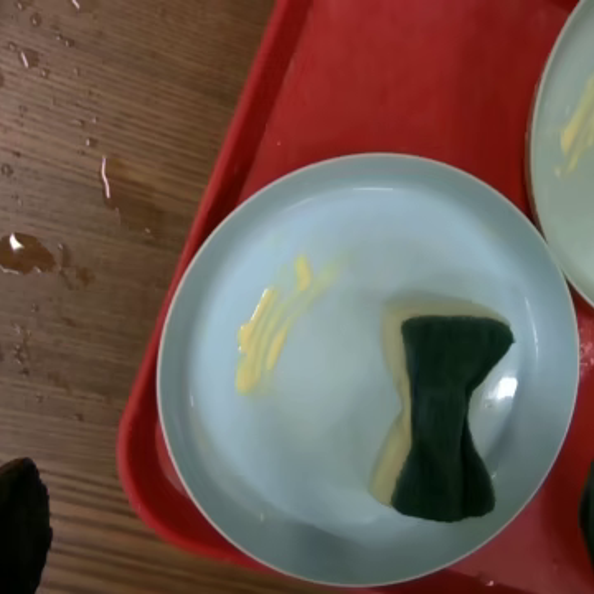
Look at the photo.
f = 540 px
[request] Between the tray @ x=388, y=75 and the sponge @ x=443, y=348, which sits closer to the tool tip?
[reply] the sponge
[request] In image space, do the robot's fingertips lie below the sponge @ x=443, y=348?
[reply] yes
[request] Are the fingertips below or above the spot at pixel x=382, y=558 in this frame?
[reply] above
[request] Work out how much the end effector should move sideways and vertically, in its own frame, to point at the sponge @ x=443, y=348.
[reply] 53 mm right / 43 mm down
